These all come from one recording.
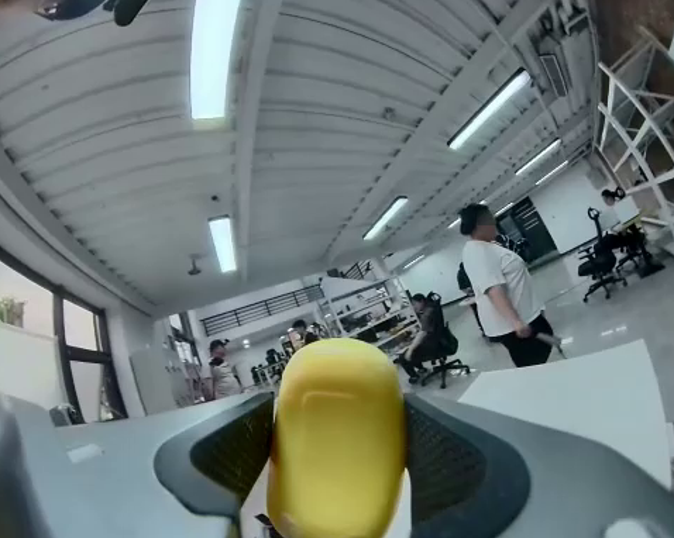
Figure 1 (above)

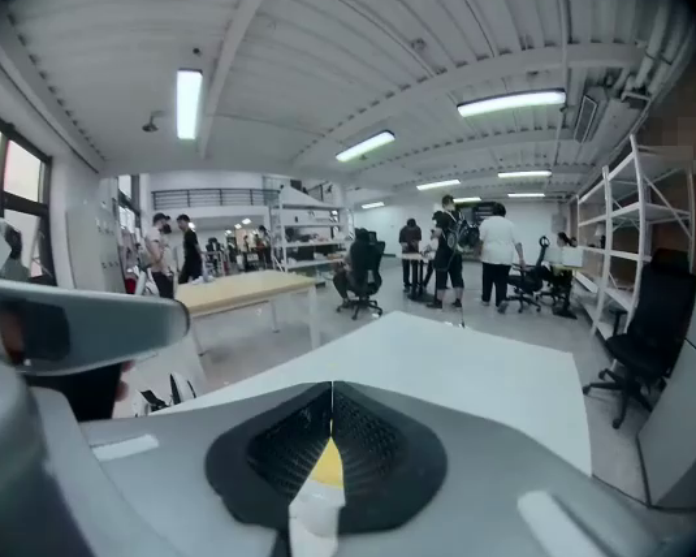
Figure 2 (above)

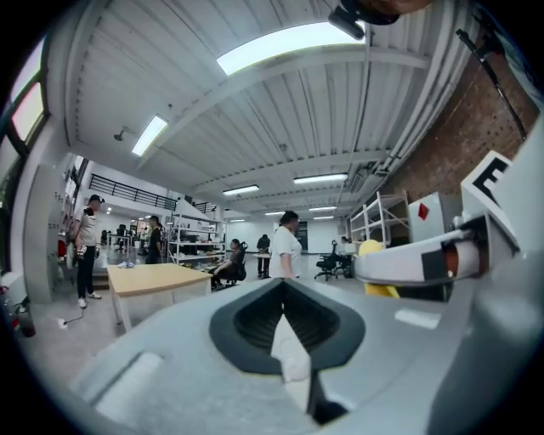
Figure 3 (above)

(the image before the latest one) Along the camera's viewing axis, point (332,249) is 4.32 m out.
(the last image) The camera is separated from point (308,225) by 4.85 m.
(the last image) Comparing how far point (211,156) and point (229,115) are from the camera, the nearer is point (229,115).
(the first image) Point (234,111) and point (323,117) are 0.70 m apart.
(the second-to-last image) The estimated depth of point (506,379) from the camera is 0.31 m.
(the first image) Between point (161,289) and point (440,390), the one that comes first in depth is point (440,390).
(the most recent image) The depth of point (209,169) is 2.69 m.
